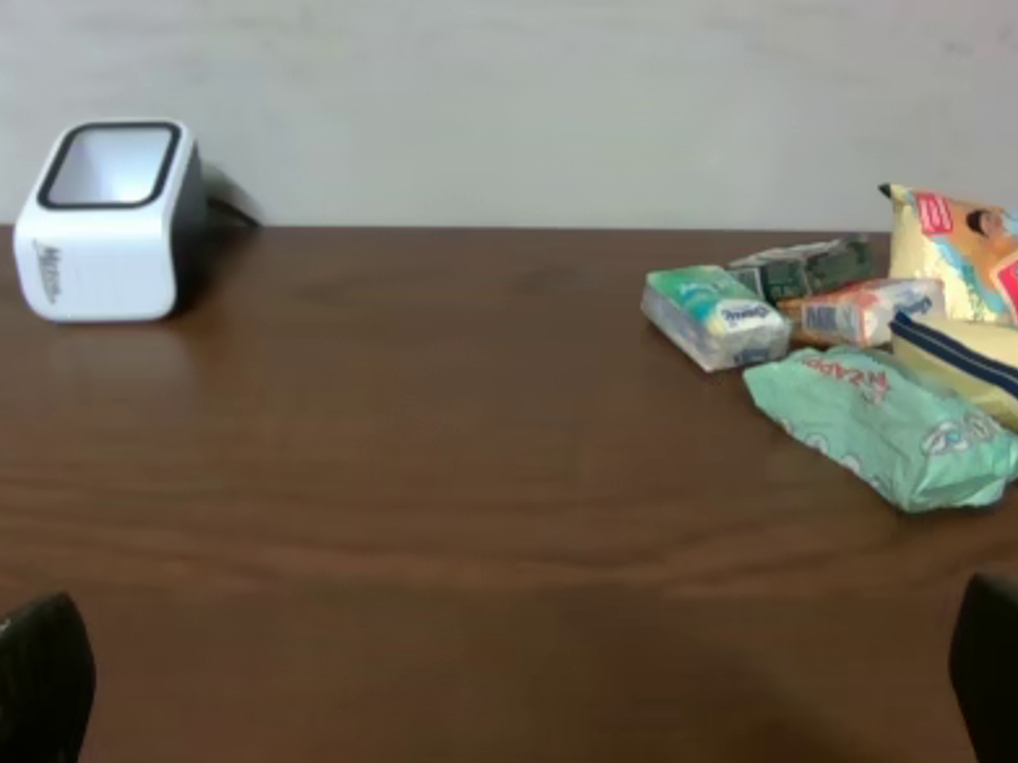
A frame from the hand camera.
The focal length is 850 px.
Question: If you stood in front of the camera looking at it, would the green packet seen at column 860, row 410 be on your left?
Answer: yes

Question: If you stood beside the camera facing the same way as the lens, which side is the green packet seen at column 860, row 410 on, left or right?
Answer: right

